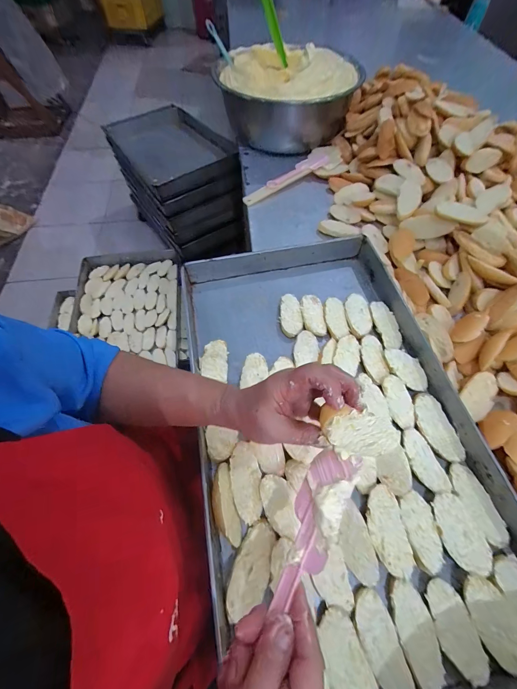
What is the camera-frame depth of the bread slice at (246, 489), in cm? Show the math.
Edges: (241, 441), (250, 526)
True span parallel to the image plane ≈ 11.1 cm
Span in the image = √((250 - 241)² + (526 - 441)²) = 85 px
Focal length ≈ 280 px
Distance = focal length × true span / span in the image = 280 × 11.1 / 85 = 36.6 cm
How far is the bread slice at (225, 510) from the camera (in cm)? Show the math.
Edges: (218, 465), (237, 548)
True span parallel to the image plane ≈ 10.6 cm
Span in the image = √((237 - 218)² + (548 - 465)²) = 85 px
Distance = focal length × true span / span in the image = 280 × 10.6 / 85 = 34.9 cm
